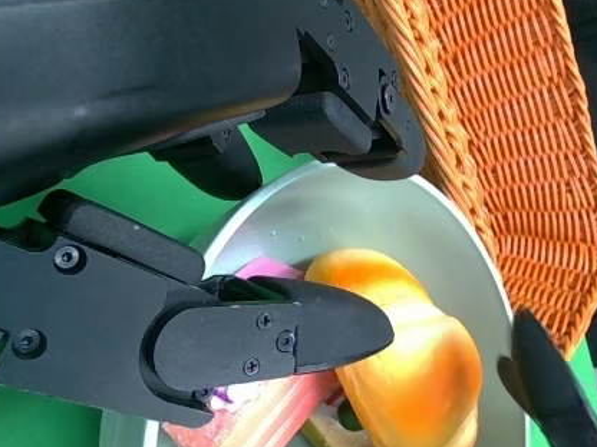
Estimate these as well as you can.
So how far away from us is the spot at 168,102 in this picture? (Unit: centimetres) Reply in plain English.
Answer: Along the camera's viewing axis, the spot at 168,102 is 8.0cm out.
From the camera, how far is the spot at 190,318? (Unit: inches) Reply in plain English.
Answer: The distance from the camera to the spot at 190,318 is 4.2in.
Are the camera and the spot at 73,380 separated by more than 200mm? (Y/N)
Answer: N.
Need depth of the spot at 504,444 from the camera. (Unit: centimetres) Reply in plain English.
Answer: Seen from the camera, the spot at 504,444 lies at a depth of 25.6cm.
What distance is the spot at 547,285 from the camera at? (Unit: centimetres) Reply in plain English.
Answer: The distance from the camera to the spot at 547,285 is 41.0cm.
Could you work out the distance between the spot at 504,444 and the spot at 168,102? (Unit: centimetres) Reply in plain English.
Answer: In the real scene, the spot at 504,444 and the spot at 168,102 are separated by 24.3cm, point to point.
